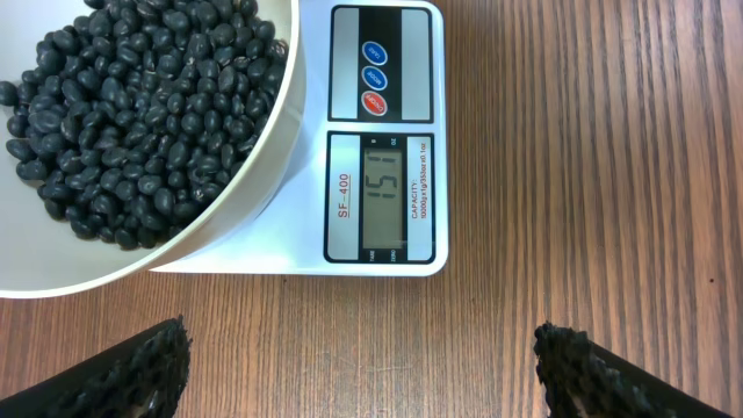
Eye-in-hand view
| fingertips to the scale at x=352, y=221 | 10.0 centimeters |
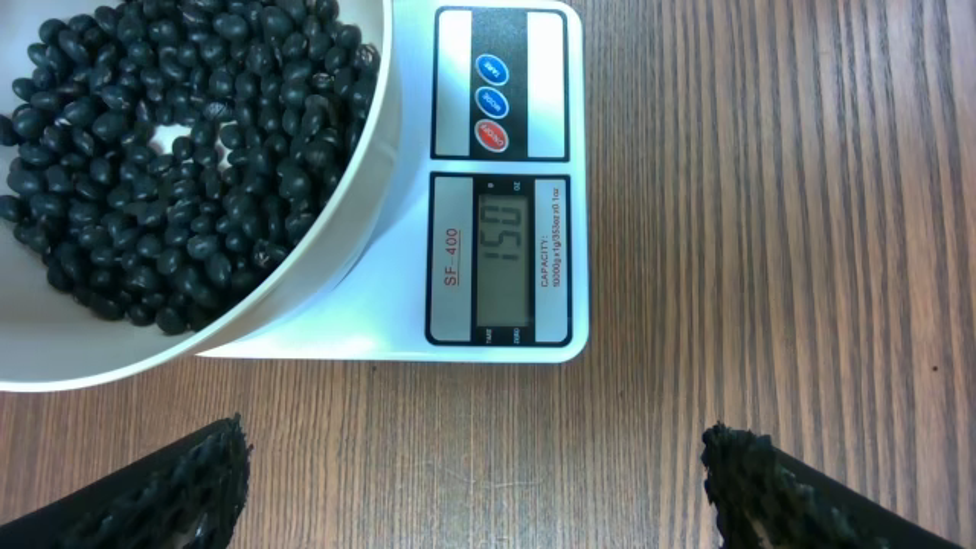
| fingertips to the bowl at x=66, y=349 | 12.8 centimeters |
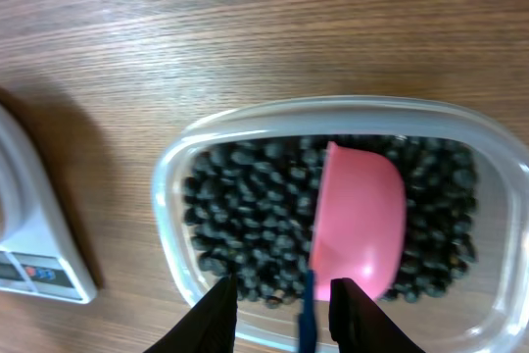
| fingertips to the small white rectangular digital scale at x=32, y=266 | 32.9 centimeters |
